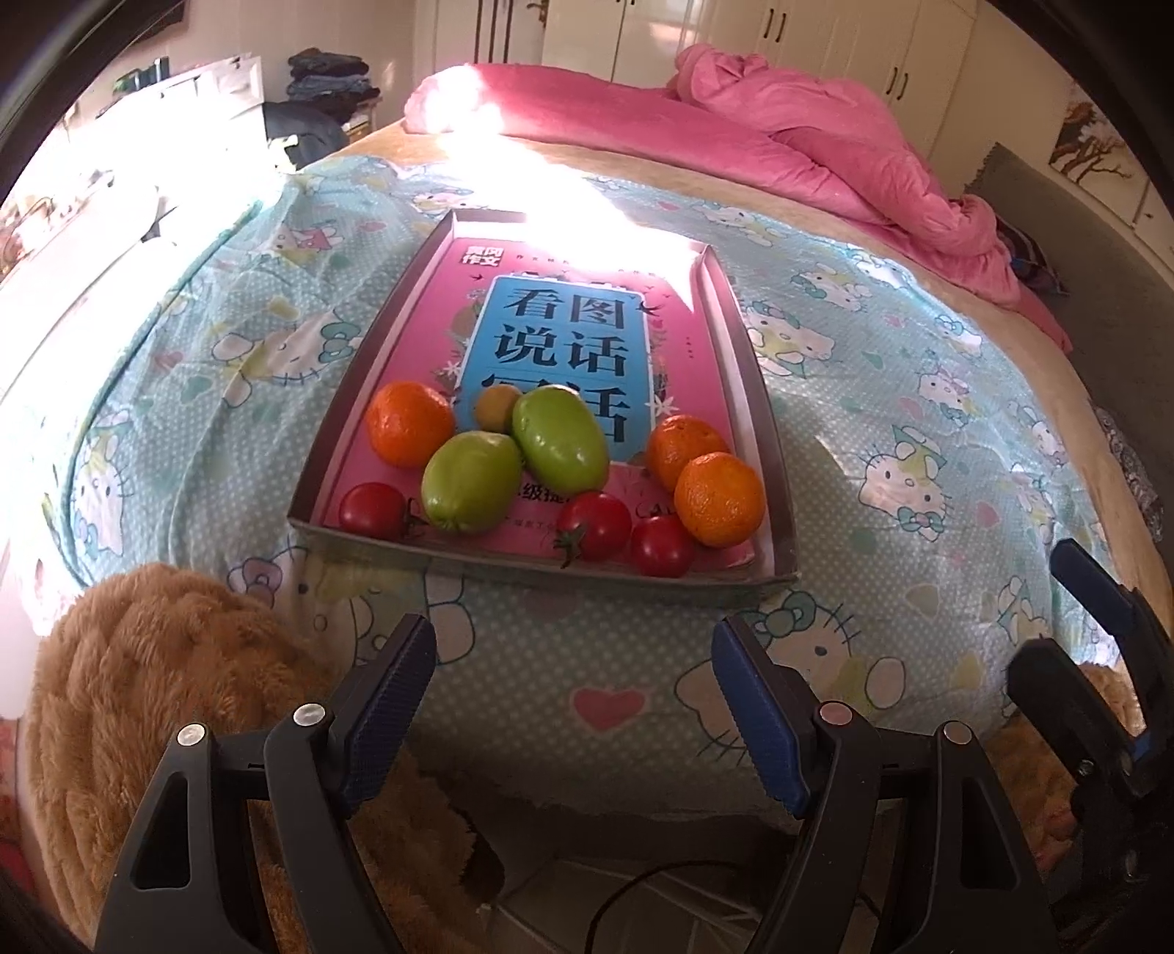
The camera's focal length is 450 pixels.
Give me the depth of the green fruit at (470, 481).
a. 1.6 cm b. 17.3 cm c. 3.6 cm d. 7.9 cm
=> b. 17.3 cm
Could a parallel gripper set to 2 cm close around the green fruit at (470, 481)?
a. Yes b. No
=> b. No
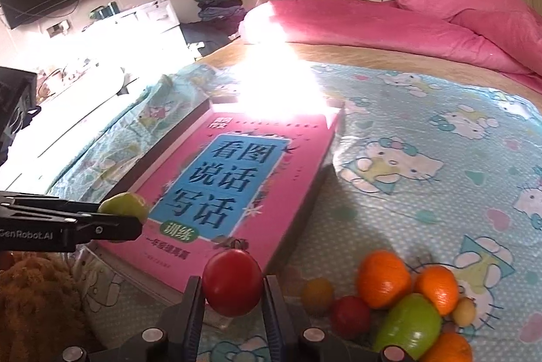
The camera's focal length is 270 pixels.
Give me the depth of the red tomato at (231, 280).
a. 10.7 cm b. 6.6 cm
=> a. 10.7 cm
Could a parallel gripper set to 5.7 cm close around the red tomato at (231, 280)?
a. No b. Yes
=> b. Yes
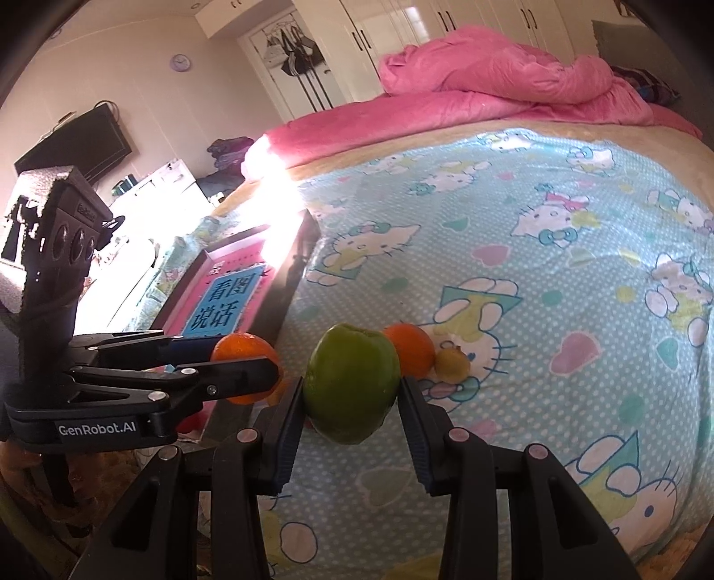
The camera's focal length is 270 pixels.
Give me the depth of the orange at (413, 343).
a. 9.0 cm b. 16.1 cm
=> b. 16.1 cm
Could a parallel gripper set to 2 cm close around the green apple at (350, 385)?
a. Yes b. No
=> b. No
